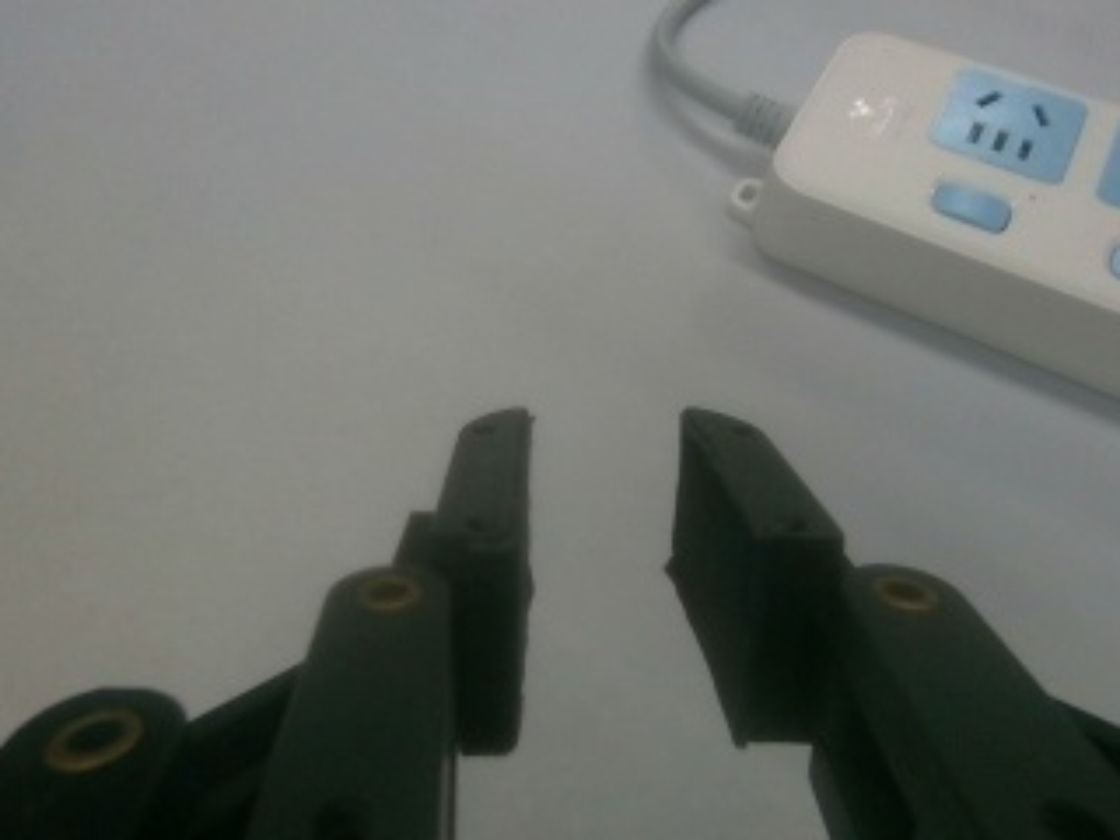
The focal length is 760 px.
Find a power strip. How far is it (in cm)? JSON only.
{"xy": [1048, 218], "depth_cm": 18.5}
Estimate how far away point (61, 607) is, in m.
0.18
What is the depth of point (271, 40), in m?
0.27
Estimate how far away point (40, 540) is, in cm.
18.6
